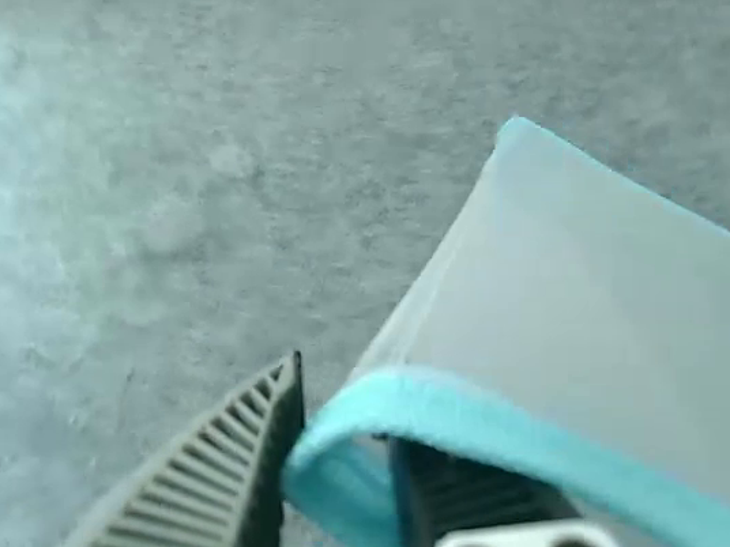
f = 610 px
<question>what depth is point x=518, y=546 at</question>
<answer>About 7.6 centimetres.</answer>
<question>Find the real distance, not the image one, between point x=518, y=546 and point x=38, y=226.</question>
<answer>They're about 24.4 centimetres apart.</answer>
<question>How far into the scene is point x=131, y=510, counting from the camera?</question>
<answer>That's 8.7 centimetres.</answer>
<question>How far into the scene is point x=36, y=271, counting from the camera?</question>
<answer>Roughly 24.7 centimetres.</answer>
